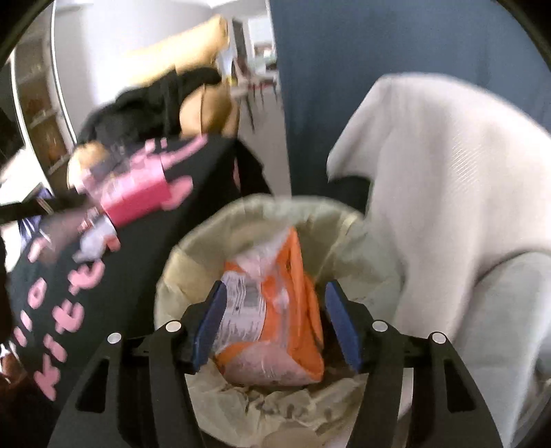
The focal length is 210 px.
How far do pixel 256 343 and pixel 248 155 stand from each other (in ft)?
1.50

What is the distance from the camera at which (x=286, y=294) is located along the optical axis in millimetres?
175

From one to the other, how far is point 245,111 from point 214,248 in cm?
245.6

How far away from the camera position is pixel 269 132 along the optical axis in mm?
2027

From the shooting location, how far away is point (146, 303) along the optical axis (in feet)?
0.62

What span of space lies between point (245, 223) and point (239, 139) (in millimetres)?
326

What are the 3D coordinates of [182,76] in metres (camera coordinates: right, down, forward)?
(-0.277, -0.459, 0.459)

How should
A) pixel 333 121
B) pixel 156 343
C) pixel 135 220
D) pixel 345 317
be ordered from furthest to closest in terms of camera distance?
pixel 333 121, pixel 135 220, pixel 345 317, pixel 156 343

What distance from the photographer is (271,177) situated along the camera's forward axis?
1422 mm

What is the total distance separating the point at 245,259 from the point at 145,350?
6.22 inches

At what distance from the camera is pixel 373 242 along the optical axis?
0.18m

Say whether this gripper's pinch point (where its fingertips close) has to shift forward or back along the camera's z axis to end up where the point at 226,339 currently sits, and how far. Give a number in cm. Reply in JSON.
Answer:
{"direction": "forward", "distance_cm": 2.4}

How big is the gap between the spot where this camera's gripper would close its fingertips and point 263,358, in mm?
59

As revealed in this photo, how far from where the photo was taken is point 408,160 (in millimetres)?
140

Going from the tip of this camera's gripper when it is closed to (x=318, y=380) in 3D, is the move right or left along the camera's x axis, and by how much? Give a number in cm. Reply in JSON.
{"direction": "right", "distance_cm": 2.8}

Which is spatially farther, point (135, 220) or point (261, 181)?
point (261, 181)

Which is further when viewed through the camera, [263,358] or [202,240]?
[202,240]

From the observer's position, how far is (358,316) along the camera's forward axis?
8.1 centimetres

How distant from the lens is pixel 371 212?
216 millimetres

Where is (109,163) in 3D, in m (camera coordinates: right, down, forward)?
(-0.497, -0.205, 0.467)

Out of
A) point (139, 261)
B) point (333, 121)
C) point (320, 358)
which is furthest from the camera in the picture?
point (333, 121)

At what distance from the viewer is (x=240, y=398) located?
0.340ft

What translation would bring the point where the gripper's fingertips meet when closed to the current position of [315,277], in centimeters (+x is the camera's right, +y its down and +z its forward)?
(4.5, 1.7, 11.3)

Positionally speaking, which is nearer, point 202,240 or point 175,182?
point 202,240

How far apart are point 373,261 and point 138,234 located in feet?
0.94

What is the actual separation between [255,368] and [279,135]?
2091 millimetres

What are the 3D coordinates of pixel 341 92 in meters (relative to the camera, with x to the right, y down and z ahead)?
(0.107, -0.231, 0.284)
